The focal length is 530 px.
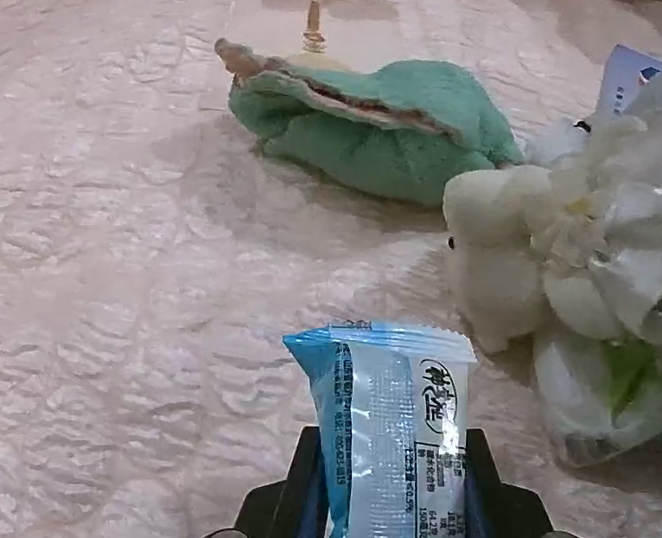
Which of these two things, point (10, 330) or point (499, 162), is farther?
point (499, 162)

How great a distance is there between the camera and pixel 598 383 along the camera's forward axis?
146 mm

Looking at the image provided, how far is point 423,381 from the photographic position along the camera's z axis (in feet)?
0.349

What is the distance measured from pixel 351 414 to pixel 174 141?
17.7 centimetres

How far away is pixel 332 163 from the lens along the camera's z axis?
0.704 ft

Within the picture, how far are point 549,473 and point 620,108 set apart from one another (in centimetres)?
15.3

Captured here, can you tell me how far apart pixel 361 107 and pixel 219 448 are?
0.128 m

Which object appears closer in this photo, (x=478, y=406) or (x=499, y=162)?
(x=478, y=406)

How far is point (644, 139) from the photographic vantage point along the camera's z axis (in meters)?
0.120

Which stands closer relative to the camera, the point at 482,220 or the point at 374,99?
the point at 482,220

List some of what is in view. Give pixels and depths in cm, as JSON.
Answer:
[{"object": "pink bedspread", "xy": [10, 273], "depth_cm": 18.8}, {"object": "green plush", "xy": [382, 118], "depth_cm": 18.9}, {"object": "light blue snack wrapper", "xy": [391, 446], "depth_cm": 9.7}, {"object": "white plush toy", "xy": [512, 265], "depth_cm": 15.5}]

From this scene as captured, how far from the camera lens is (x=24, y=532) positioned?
0.432ft

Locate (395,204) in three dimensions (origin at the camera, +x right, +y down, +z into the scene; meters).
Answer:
(0.026, -0.027, 0.219)

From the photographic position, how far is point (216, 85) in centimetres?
25.5

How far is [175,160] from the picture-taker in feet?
0.744

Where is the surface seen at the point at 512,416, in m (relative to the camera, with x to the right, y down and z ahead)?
(0.060, 0.049, 0.166)

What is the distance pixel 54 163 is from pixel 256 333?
5.25 inches

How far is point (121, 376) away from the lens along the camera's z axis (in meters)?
0.167
